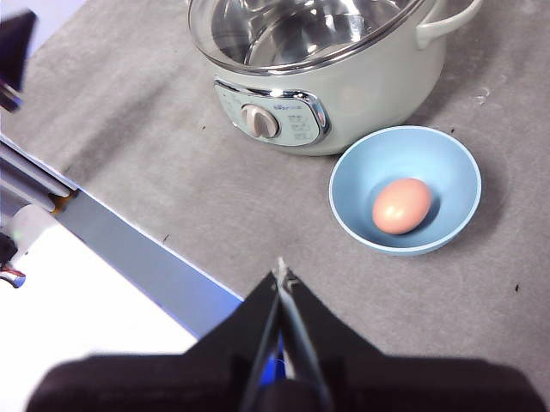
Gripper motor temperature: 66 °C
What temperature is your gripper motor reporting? 66 °C
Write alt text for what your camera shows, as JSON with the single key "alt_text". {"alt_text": "A brown egg in a light blue bowl on a grey surface, beside a pale electric cooking pot with a control knob, with dark gripper fingers at the bottom edge."}
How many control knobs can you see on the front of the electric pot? There is one knob on the front of the pot.
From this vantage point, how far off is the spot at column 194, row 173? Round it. 47 cm.
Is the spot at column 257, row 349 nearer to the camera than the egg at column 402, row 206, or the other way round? The spot at column 257, row 349.
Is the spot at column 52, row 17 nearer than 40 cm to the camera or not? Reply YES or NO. NO.
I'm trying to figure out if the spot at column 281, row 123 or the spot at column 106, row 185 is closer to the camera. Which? The spot at column 281, row 123.
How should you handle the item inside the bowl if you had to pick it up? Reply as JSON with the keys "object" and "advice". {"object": "egg", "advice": "Close the gripper slowly with light, even force, lift it gently and avoid knocking it against the bowl, since the shell can crack."}
